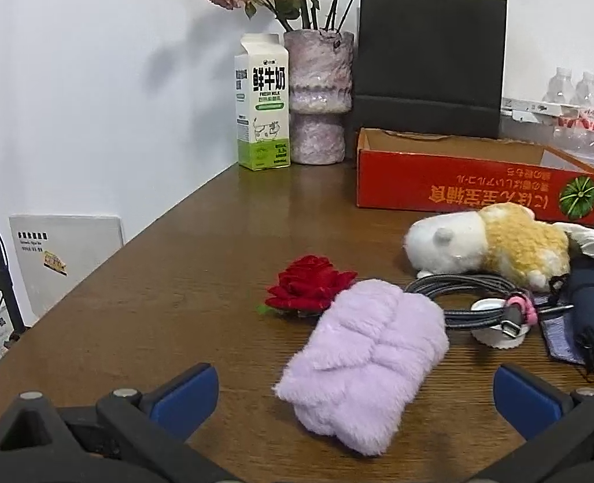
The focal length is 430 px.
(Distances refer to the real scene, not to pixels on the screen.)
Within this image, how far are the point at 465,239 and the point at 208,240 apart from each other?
9.66 inches

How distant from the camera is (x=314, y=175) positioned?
66.8 centimetres

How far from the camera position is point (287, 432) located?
0.636ft

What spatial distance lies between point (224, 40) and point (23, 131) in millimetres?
614

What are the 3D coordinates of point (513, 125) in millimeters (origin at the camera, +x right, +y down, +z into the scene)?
(370, -207, 666)

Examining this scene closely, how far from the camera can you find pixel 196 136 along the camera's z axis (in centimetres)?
88.7

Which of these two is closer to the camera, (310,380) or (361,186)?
(310,380)

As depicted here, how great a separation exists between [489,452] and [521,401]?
85 millimetres

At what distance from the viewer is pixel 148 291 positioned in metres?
0.329

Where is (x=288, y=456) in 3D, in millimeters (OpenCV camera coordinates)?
(-6, 97, 179)

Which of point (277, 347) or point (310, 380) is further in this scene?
point (277, 347)

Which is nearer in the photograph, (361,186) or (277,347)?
(277,347)

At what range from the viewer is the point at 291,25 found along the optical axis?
0.721 metres

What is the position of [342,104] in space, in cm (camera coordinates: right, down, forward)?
(7.2, -23.2, 70.5)

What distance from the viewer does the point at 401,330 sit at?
0.619 feet

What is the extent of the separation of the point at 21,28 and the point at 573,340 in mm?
1274

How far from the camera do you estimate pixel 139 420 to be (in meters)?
0.083

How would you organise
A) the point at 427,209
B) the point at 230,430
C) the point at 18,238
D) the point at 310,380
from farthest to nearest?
the point at 18,238
the point at 427,209
the point at 230,430
the point at 310,380

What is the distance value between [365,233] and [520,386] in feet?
1.077

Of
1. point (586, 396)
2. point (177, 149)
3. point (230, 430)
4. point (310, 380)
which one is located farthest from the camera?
point (177, 149)

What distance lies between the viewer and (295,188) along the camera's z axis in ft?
1.967

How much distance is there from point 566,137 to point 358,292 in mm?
717

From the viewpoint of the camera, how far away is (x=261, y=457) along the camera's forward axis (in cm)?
17.9
